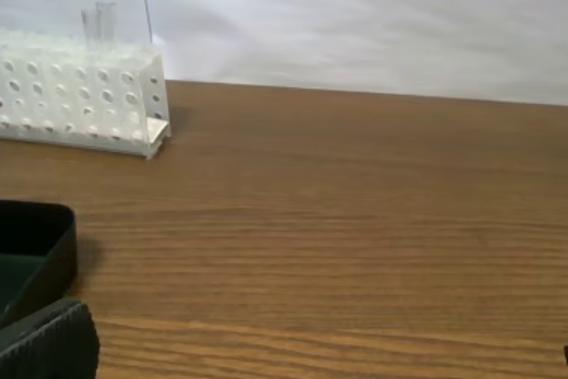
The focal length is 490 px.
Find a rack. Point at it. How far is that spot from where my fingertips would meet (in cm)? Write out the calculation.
Where the fingertips would meet: pixel (332, 330), depth: about 9.9 cm
Rack: pixel (62, 93), depth: about 44.1 cm
Ahead = object depth - fingertip depth = 44.1 - 9.9 = 34.2 cm
Right of the fingertips: about -24.3 cm
Down from the fingertips: about -10.7 cm
Total distance = sqrt(ahead^2 + right^2 + down^2) = sqrt(34.2^2 + (-24.3)^2 + (-10.7)^2) = 43.3 cm
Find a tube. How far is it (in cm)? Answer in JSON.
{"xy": [98, 23], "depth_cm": 44.6}
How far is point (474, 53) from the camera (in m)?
0.612
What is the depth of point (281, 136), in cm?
52.3
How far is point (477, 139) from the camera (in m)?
0.552
